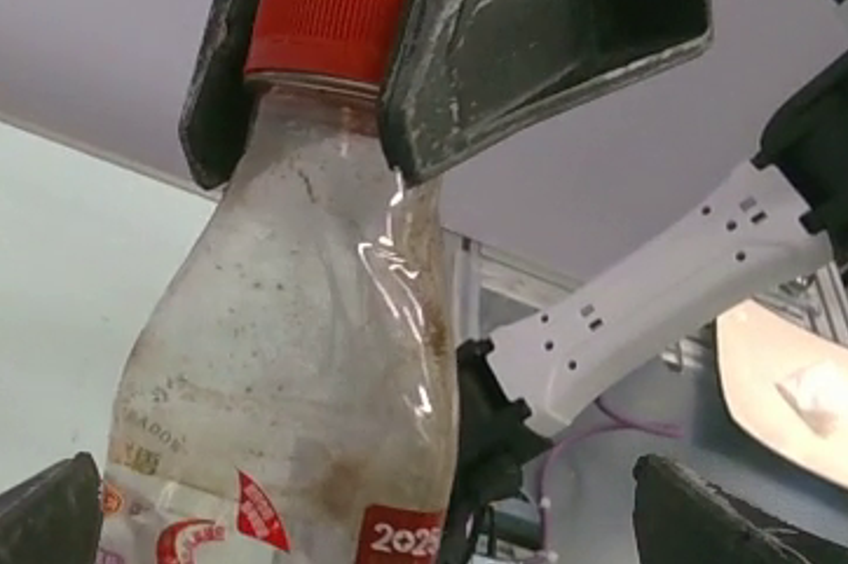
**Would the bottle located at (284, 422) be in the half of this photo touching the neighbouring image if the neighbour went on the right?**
no

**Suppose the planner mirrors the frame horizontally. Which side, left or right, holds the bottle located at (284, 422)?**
right

